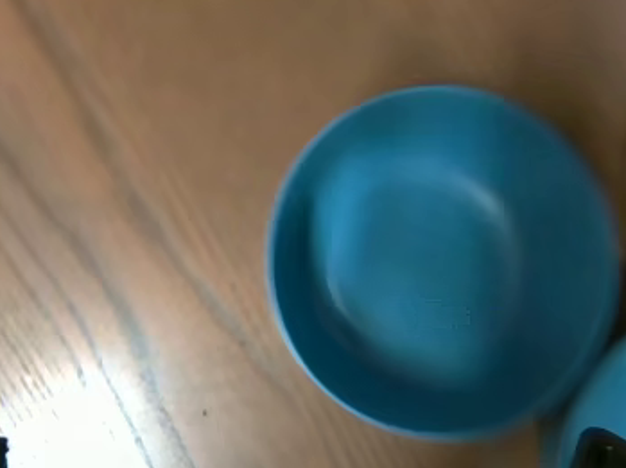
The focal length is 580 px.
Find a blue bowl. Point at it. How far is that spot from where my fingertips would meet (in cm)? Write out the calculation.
Where the fingertips would meet: at (273, 463), depth ≈ 9.5 cm
Blue bowl: at (443, 244), depth ≈ 33.4 cm
Forward = object depth − fingertip depth = 33.4 − 9.5 = 23.9 cm
Right of the fingertips ≈ 9.5 cm
Down from the fingertips ≈ -4.1 cm
Straight-line distance = √(forward² + right² + down²) = √(23.9² + 9.5² + (-4.1)²) = 26.0 cm
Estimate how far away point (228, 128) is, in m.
0.339
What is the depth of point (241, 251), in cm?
33.5
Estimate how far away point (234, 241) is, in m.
0.335
